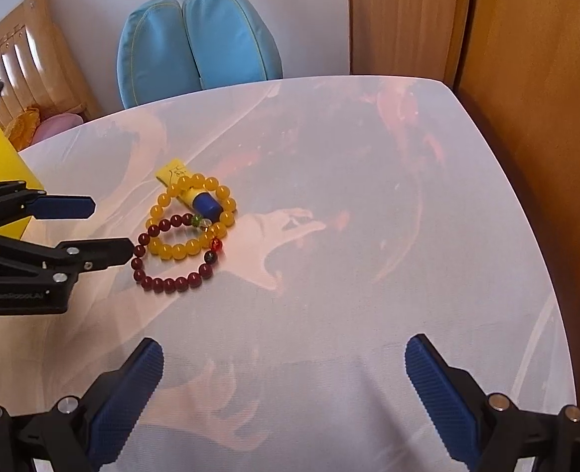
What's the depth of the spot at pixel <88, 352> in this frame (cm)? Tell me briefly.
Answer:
18.5 cm, roughly.
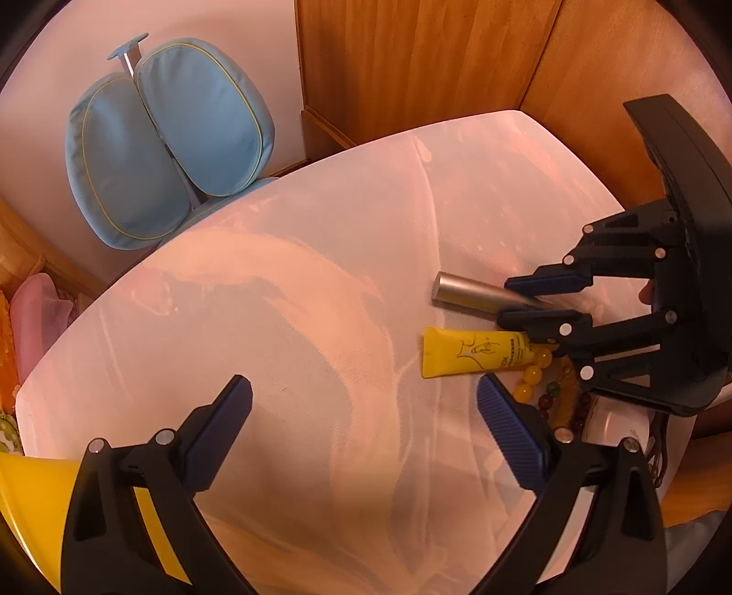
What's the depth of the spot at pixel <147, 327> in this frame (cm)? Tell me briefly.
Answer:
15.5 cm, roughly.
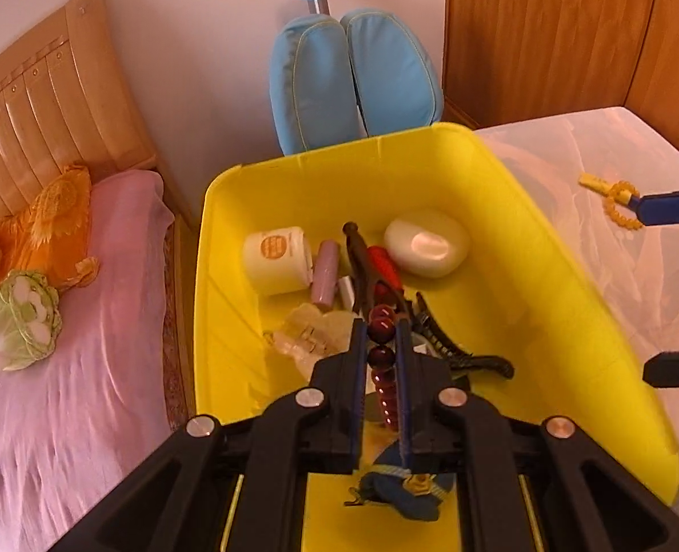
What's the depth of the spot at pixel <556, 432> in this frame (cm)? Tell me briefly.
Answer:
6.1 cm, roughly.
